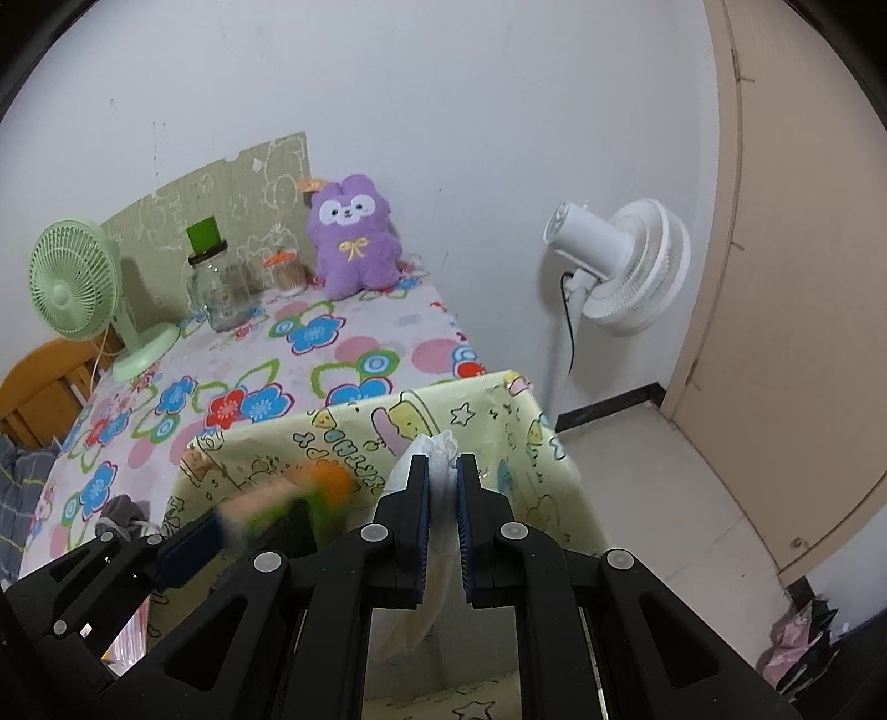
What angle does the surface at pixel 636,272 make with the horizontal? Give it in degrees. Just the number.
63

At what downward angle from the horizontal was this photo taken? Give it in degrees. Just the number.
37

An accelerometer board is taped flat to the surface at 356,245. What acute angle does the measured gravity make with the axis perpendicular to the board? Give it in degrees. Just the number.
55

